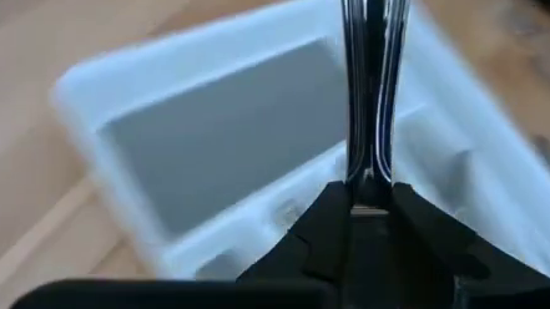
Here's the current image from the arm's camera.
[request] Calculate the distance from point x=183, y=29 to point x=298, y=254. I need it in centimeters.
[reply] 30.7 centimeters
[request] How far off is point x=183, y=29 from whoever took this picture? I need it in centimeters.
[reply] 33.8 centimeters
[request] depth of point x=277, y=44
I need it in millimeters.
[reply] 354 millimeters
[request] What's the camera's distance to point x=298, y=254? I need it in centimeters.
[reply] 6.7 centimeters
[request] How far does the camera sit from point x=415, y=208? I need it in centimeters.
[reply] 8.4 centimeters
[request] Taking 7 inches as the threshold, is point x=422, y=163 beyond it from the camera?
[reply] Yes
